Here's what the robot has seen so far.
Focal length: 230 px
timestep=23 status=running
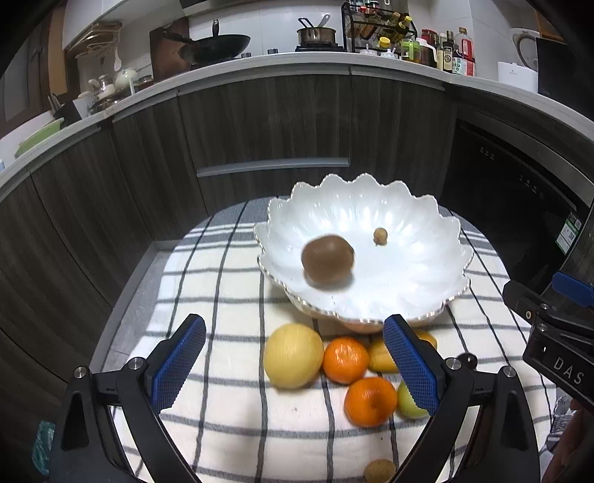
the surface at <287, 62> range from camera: 0.518 metres
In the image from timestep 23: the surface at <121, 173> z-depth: 0.764 metres
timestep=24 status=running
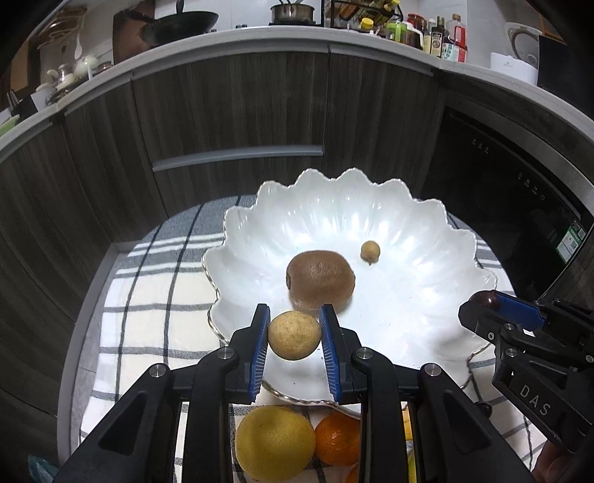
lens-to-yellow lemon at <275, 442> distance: 0.103 metres
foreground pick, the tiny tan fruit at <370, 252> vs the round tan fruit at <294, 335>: The round tan fruit
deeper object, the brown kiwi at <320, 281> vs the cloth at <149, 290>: The cloth
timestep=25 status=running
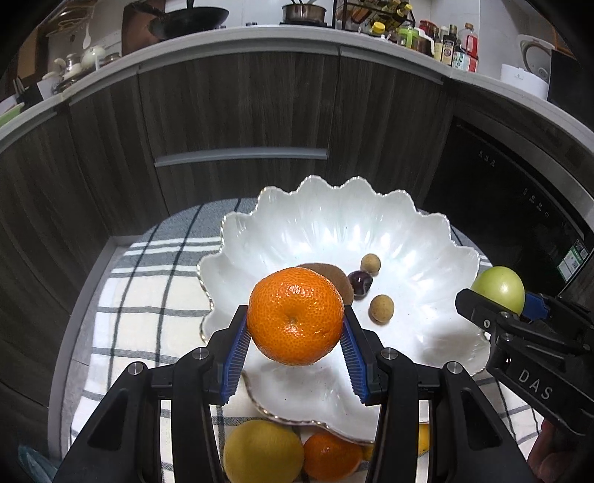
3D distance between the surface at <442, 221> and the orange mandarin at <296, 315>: 0.243 metres
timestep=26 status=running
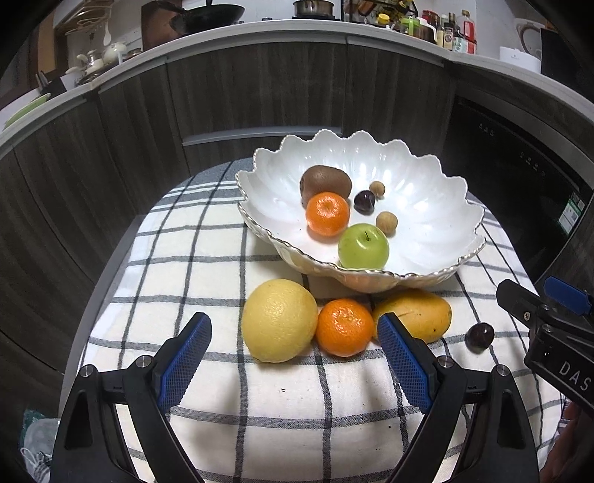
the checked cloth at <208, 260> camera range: 0.239 metres
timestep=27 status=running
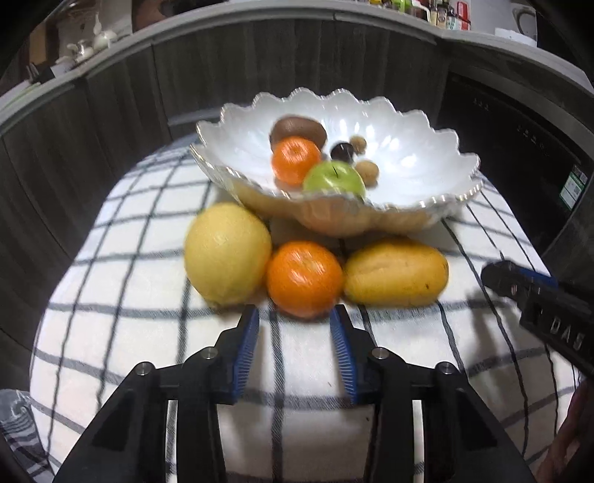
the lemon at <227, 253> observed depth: 0.113 metres
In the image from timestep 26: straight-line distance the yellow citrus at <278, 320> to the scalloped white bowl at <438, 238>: 0.214 metres
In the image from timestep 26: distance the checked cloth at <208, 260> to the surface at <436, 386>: 0.235 metres
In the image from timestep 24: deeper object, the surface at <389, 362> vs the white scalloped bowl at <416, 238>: The white scalloped bowl at <416, 238>
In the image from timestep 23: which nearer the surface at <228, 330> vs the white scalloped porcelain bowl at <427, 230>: The surface at <228, 330>
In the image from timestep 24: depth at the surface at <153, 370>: 0.060 metres
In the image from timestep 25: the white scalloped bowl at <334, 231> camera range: 0.286 metres
